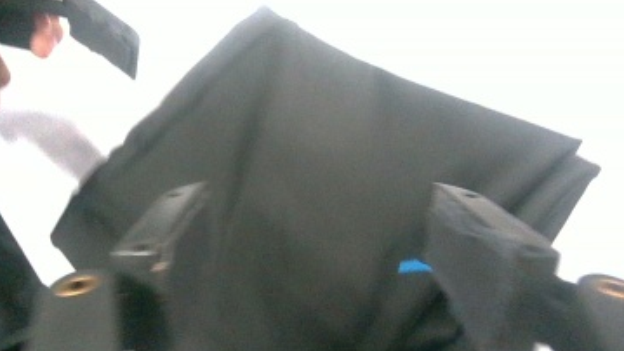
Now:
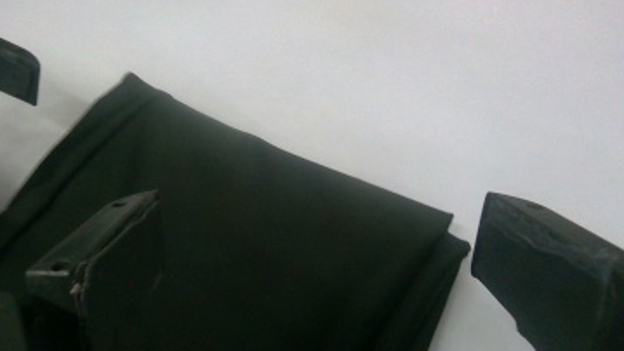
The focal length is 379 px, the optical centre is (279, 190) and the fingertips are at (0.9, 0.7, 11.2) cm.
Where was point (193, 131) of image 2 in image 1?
[317, 63]
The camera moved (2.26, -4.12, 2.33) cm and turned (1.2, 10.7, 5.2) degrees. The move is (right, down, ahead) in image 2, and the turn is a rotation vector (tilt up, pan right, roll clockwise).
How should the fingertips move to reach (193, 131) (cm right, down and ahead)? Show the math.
Match in image 1: (317, 63)
Lens distortion: small
With the camera's turn undone = (317, 63) rotated by (-1.2, -10.7, -5.2) degrees = (235, 72)
Shift in y = 72 - 131 = -59 px
Pixels from centre = 72 - 190 = -118 px
Depth = (focal length * move down - pixels from centre * move ahead) / shift = (379 * (-4.12) - (-118) * 2.33) / (-59) = (-1561.48 - (-274.94)) / (-59) = -1286.54 / (-59) = 21.8 cm
Right of the camera = (x - centre x) * depth / focal length = (193 - 279) * 21.8 / 379 = -4.9 cm
Down from the camera = (y - centre y) * depth / focal length = (131 - 190) * 21.8 / 379 = -3.4 cm
Offset = (right, down, depth) - fingertips = (-4.9, -3.4, 21.8) - (0.9, 0.7, 11.2) = (-5.8, -4.1, 10.6) cm
Between the fingers? no
